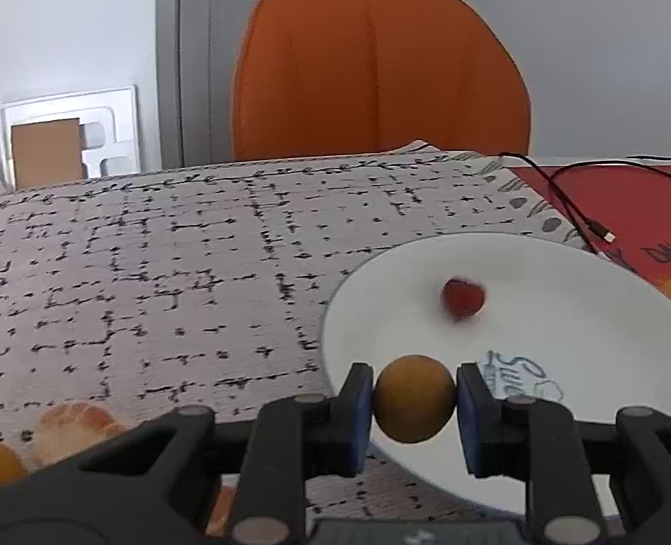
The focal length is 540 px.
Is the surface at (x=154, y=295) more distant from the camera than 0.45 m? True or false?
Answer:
false
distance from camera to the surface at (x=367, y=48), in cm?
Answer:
Roughly 74.9 cm.
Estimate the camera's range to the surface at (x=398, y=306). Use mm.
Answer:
Maybe 290 mm.
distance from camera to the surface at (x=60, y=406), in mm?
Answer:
About 225 mm.
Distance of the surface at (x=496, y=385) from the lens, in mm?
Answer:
It's 262 mm away.
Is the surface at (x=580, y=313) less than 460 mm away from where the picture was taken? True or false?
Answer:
true
